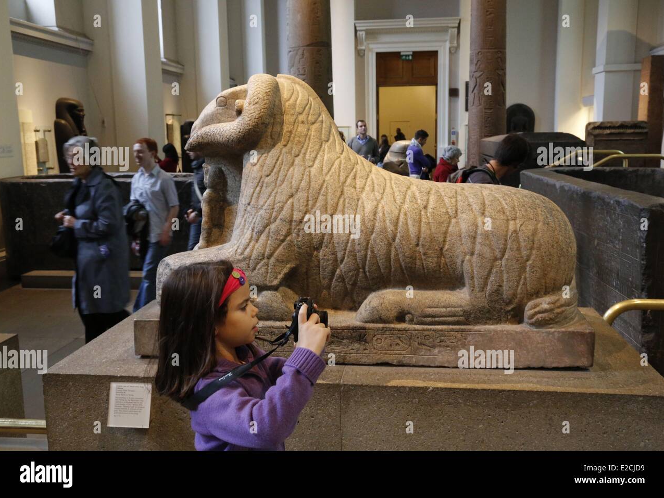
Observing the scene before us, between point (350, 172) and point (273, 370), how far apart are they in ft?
3.84

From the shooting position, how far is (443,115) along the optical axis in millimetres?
16921

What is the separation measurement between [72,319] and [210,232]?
3.31m

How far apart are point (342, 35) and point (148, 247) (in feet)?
43.5

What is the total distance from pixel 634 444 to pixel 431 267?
3.33ft

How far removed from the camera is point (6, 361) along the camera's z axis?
337 centimetres

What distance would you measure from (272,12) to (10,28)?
1093cm

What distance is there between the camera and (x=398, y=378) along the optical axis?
101 inches

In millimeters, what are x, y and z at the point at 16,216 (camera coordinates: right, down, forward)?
(-3495, -355, 7013)

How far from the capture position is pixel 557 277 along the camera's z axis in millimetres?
2621

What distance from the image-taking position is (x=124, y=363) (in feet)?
9.02

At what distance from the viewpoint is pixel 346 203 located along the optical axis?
8.79 feet

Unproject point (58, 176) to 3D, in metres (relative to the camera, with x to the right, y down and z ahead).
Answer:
(-3.25, -0.86, 7.51)

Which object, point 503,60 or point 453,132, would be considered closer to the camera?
point 503,60

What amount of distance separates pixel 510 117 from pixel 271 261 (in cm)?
1597

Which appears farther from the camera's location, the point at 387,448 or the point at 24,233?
the point at 24,233

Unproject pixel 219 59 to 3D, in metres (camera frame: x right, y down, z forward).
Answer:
(-2.78, -4.70, 15.63)

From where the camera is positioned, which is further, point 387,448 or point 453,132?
point 453,132

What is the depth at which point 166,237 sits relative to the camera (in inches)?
183

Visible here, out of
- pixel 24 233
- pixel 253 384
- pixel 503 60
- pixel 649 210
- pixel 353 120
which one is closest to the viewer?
pixel 253 384

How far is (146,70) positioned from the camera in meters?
11.2

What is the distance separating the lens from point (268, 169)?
2719mm
